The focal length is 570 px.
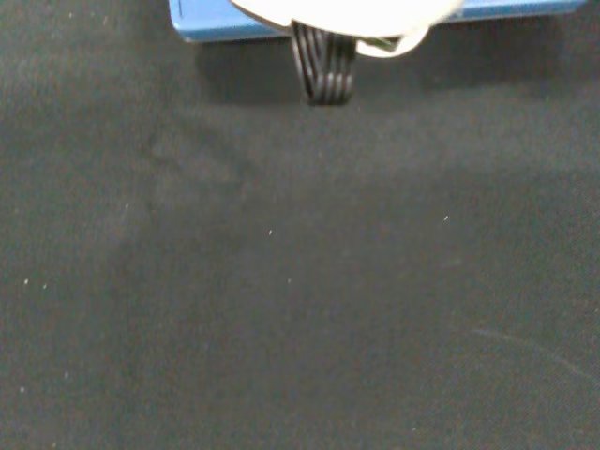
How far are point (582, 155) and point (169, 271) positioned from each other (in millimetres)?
161

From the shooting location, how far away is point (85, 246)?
213 mm

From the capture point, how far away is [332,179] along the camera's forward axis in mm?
219

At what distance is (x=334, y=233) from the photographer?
0.696 feet

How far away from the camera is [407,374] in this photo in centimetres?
19.6

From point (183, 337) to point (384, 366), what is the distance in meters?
0.07

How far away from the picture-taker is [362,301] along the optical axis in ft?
0.67

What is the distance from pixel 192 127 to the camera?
22.7 centimetres

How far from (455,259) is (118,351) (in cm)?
12.3

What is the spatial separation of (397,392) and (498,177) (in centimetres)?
8.9

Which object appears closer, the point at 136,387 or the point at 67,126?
the point at 136,387

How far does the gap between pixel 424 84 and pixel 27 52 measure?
0.16 m

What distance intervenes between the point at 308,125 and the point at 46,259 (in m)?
0.11

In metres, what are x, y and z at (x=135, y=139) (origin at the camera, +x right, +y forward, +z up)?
(-0.066, 0.226, 0.034)

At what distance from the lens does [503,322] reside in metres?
0.20

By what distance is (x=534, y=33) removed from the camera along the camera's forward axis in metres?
0.24

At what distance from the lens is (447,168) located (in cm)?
21.9

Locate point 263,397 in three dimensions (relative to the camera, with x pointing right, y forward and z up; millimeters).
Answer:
(-13, 194, -58)

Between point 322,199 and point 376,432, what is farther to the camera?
point 322,199

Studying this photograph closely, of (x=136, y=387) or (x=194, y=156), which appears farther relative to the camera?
(x=194, y=156)

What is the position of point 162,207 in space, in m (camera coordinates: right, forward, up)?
(-0.053, 0.217, 0.007)
